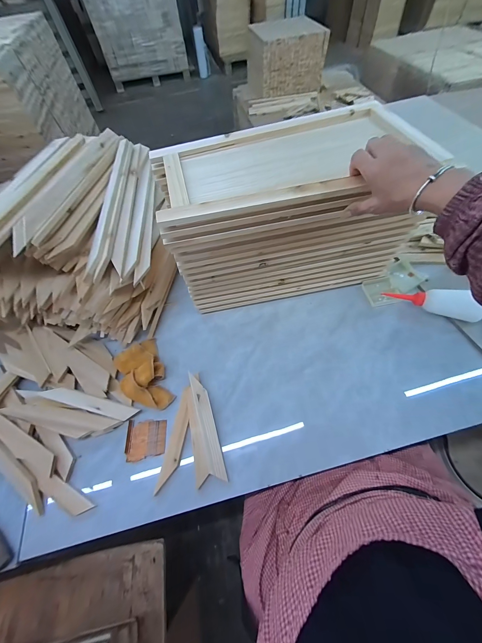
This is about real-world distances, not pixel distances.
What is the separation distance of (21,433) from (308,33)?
2486 millimetres

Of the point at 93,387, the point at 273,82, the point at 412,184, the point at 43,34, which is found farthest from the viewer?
the point at 273,82

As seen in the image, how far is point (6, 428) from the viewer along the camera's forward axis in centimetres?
46.2

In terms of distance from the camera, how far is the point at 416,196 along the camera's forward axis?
0.29 metres

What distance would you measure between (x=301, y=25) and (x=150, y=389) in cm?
248.4

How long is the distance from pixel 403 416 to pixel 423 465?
0.10 metres

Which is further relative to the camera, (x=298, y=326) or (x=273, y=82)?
(x=273, y=82)

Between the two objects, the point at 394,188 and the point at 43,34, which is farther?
the point at 43,34

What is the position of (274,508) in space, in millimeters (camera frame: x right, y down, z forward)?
(57, 321, 420)

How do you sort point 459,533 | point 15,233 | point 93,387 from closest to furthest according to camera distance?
point 459,533
point 15,233
point 93,387

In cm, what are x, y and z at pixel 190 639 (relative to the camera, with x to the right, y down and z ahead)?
(-13.0, 81.6, 62.8)

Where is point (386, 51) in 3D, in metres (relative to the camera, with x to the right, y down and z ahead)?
(1.008, -1.872, 1.695)

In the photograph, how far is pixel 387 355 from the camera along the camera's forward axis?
1.697 ft

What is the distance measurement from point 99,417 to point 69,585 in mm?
420

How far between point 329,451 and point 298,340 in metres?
0.22

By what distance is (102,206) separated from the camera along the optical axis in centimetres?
52.5

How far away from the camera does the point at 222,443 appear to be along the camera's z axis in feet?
1.44

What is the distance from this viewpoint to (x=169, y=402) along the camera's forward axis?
48.6 centimetres

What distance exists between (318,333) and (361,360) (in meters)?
0.10

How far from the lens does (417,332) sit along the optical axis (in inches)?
21.00

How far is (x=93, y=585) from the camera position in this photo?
0.54 m

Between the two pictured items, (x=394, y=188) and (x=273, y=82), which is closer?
(x=394, y=188)

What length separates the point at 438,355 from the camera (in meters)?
0.51
